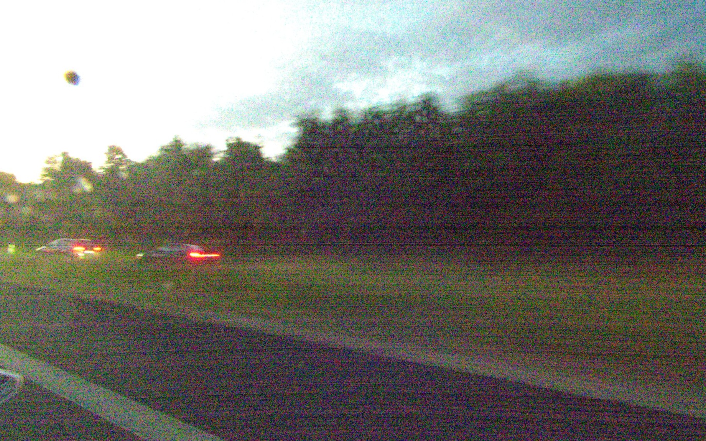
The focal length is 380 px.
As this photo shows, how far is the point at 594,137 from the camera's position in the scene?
23197 millimetres

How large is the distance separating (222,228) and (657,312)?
30.2 m

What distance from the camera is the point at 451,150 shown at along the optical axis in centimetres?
2924

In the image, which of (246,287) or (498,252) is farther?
(498,252)

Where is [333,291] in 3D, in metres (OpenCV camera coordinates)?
(-0.43, 1.48, 8.15)

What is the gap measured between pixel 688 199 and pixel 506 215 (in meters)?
9.74

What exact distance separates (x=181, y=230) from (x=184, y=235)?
24.1 inches

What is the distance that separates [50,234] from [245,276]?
40738 millimetres

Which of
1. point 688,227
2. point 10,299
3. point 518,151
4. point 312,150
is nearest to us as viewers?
point 10,299

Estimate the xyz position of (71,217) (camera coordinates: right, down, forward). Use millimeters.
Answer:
(-29029, -284, 39087)

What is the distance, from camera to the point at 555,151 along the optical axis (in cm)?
2380

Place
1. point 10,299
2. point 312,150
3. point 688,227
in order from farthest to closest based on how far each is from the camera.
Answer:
point 312,150 → point 688,227 → point 10,299

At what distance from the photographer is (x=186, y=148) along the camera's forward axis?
38.9 meters

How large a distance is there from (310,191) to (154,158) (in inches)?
757

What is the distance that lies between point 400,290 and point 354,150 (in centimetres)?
2273

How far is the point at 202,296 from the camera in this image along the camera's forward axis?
895cm

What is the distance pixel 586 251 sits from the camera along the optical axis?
21.5 metres

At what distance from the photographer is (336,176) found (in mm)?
27339

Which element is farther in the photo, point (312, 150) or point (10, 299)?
point (312, 150)

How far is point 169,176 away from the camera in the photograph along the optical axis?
41955 millimetres

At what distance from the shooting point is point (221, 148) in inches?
1897

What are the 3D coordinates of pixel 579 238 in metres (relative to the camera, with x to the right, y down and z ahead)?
(13.44, 1.06, 22.15)
